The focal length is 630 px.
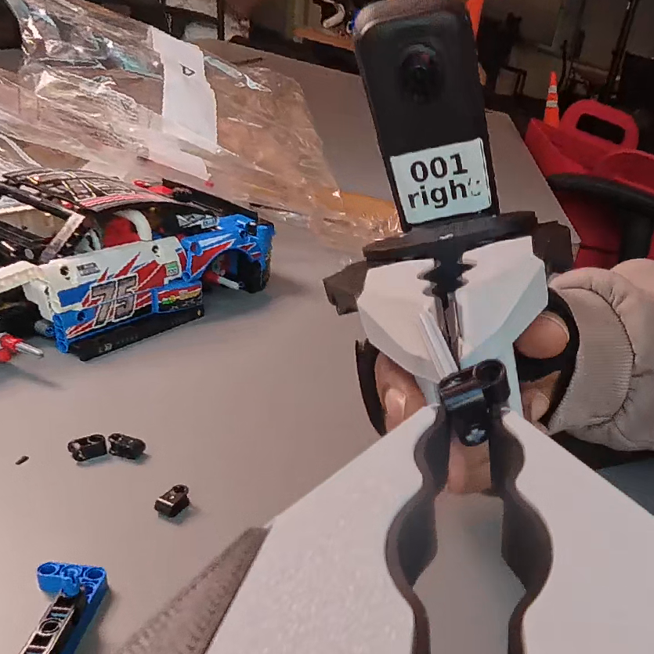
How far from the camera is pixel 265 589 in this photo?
83 mm

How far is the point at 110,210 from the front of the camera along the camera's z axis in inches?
16.96

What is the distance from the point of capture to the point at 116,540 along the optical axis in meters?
0.27

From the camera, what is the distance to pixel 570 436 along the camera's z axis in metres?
0.35
